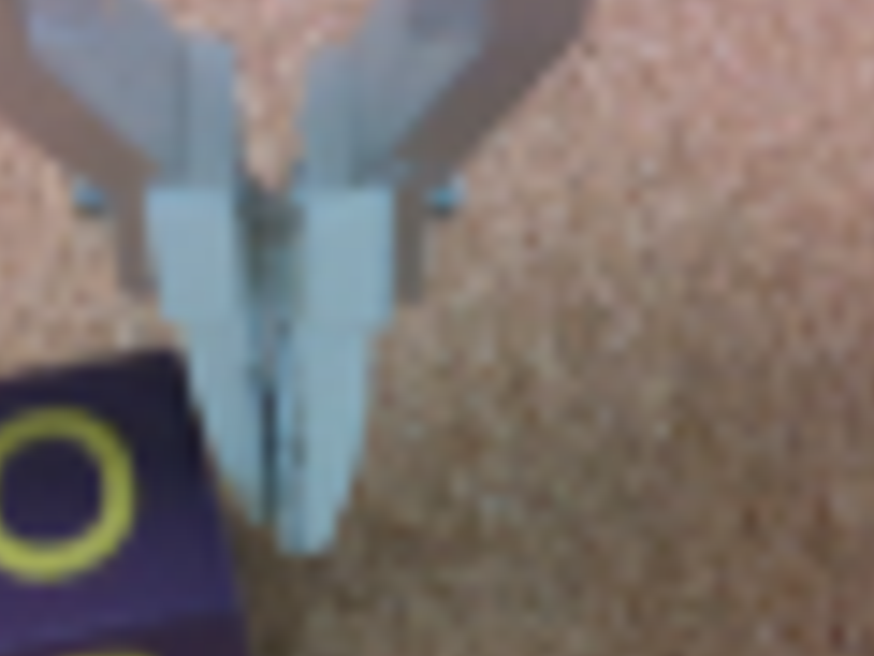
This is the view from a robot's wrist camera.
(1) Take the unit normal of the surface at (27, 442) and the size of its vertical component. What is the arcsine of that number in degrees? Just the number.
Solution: 90
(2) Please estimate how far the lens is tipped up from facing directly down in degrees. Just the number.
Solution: 37
